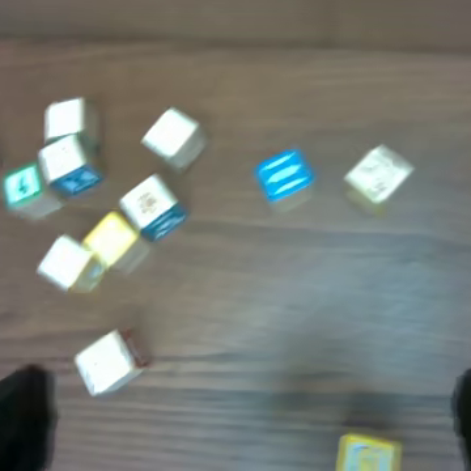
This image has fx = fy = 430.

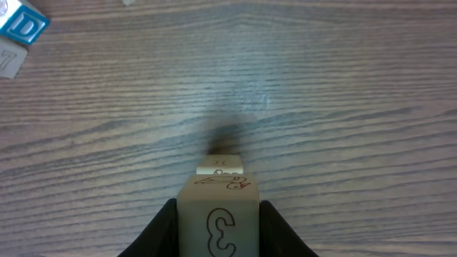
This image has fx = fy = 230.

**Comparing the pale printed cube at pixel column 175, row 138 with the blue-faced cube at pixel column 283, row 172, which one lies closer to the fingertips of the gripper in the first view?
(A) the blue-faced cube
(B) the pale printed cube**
A

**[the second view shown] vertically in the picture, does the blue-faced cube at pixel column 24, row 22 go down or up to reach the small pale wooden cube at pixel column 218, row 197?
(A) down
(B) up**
A

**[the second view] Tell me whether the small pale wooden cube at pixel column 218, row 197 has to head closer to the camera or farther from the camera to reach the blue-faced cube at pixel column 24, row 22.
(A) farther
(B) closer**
A

